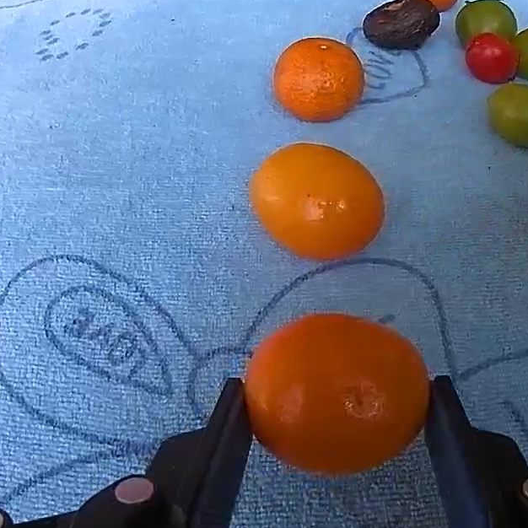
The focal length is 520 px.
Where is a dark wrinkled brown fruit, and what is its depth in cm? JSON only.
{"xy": [401, 19], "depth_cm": 25.5}
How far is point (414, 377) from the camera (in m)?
0.112
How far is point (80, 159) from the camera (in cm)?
20.1
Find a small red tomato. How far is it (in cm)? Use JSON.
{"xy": [489, 56], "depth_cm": 24.1}
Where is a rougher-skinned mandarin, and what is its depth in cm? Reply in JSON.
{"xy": [317, 79], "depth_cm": 20.5}
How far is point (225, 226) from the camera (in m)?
0.184
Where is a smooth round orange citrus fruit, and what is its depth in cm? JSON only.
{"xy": [336, 391], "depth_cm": 10.4}
